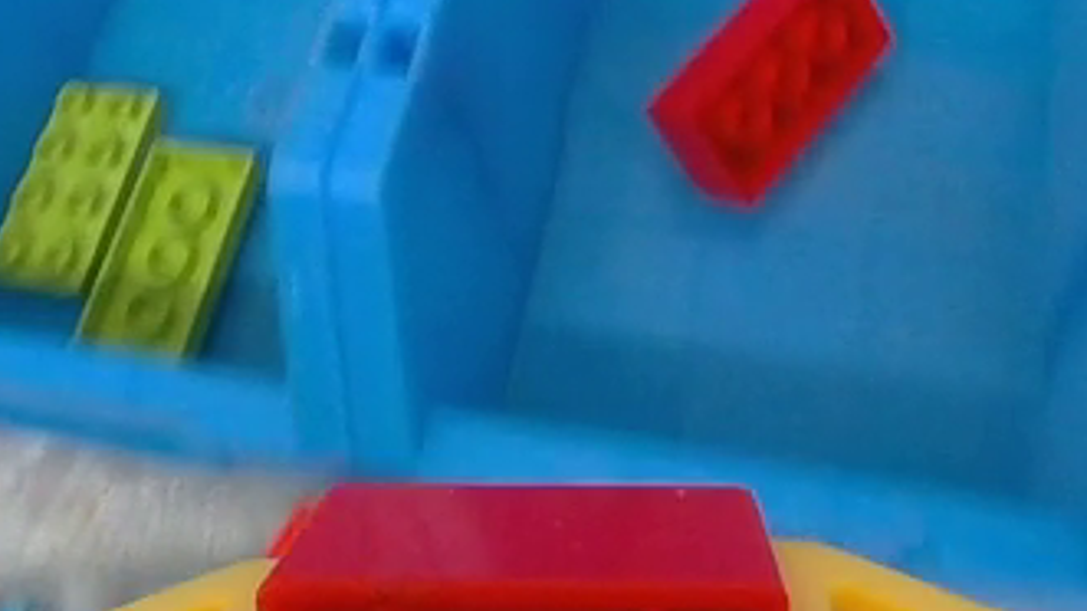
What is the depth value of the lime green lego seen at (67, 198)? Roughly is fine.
36 centimeters
